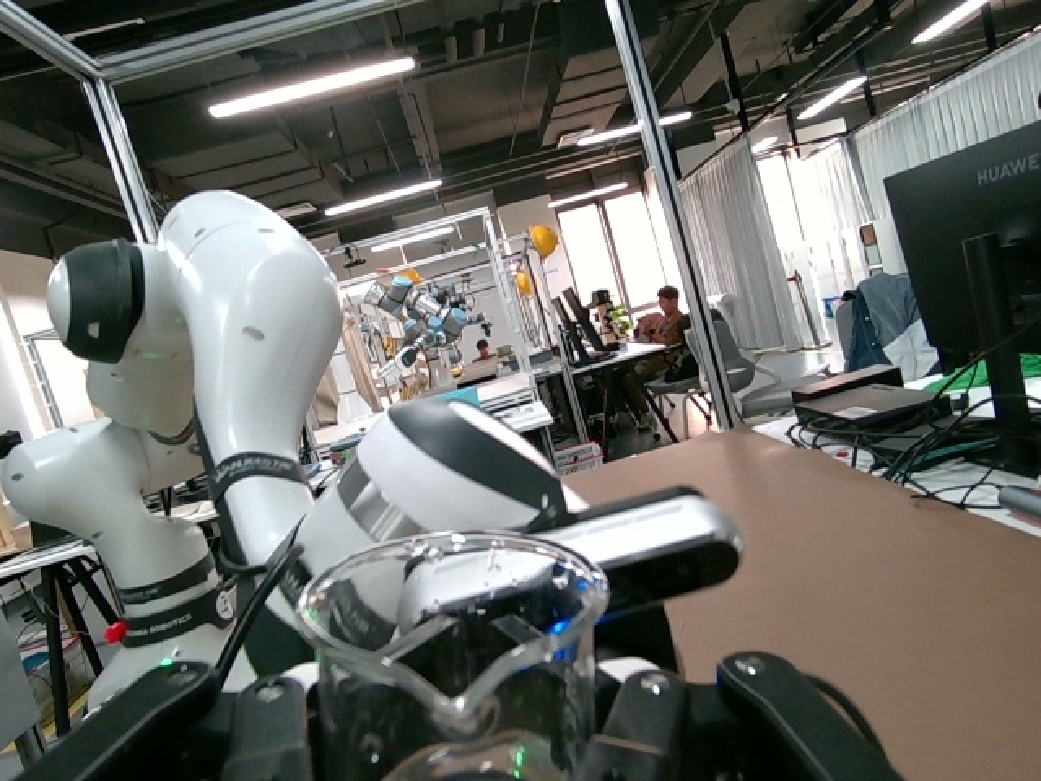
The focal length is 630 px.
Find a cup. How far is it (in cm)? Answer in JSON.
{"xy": [449, 638], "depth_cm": 11.5}
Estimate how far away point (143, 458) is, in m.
0.734
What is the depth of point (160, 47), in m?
1.343
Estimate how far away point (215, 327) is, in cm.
41.9
